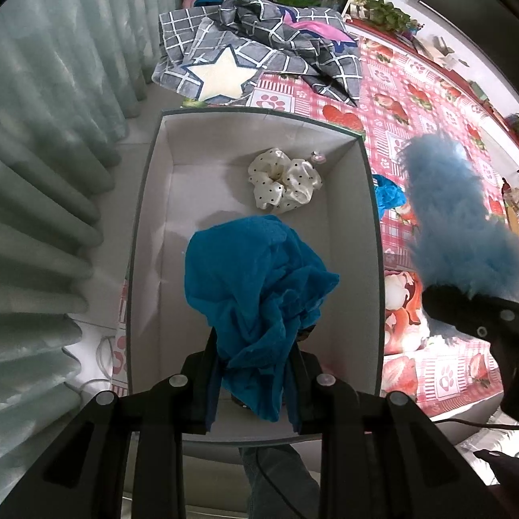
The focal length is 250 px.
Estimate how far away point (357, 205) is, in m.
0.23
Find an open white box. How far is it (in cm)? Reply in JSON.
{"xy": [161, 192], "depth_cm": 22.8}
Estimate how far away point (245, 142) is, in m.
0.24
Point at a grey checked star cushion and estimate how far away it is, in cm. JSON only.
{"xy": [225, 68], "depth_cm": 27.7}
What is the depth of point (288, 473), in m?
0.34
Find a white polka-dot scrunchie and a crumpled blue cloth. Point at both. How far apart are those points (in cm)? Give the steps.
White polka-dot scrunchie: at (284, 184), depth ≈ 24.9 cm
Crumpled blue cloth: at (257, 288), depth ≈ 8.0 cm
Gap across the image ≈ 10.5 cm
Depth gap = 24.9 - 8.0 = 16.9 cm
Total distance = sqrt(gap across the image^2 + depth gap^2) = sqrt(10.5^2 + 16.9^2) = 19.9 cm
